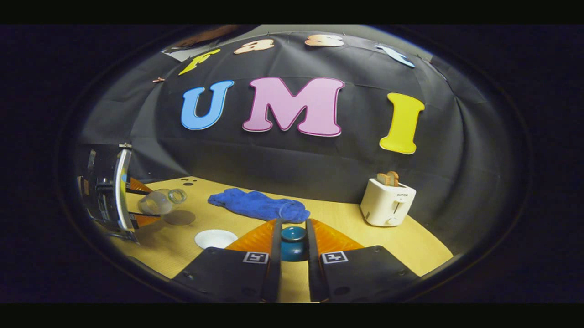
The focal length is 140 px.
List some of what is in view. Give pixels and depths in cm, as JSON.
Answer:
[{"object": "white toaster", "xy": [387, 207], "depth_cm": 32.7}, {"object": "crumpled blue cloth", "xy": [255, 204], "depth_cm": 44.6}, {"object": "light wooden table", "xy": [365, 228], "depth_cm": 35.4}]

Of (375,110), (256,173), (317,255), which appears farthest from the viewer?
(256,173)

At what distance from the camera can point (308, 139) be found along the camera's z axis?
19.55 inches

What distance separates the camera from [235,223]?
34.0 centimetres

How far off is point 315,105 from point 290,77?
0.183 meters

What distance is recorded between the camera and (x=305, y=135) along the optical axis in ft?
1.616

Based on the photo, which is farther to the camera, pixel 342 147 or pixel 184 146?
pixel 184 146

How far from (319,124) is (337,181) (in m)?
0.264

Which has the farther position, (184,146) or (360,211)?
(184,146)

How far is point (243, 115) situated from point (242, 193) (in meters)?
0.370

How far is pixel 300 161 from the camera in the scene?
1.753ft

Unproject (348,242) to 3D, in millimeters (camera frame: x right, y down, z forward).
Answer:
(43, 59, 87)

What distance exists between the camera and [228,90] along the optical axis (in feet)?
1.507

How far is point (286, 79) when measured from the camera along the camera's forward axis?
0.417 meters

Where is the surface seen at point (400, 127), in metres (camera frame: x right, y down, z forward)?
(0.447, -0.223, 0.386)

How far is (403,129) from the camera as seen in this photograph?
0.386 m

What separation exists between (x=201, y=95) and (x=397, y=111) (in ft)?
3.115

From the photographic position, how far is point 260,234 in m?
0.105
